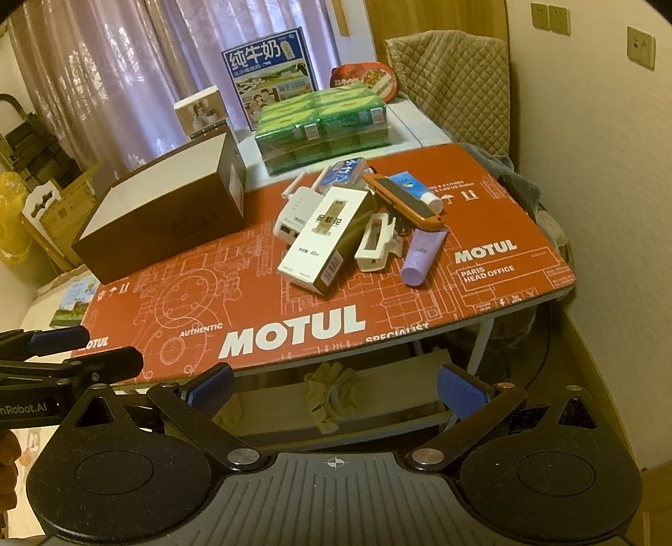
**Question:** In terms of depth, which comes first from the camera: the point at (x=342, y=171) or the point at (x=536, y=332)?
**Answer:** the point at (x=342, y=171)

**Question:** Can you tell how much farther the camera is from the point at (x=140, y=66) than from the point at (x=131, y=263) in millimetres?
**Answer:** roughly 665 mm

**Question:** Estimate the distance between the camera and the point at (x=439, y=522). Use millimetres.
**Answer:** roughly 39 mm

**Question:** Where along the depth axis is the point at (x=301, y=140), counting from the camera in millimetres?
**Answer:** roughly 567 mm

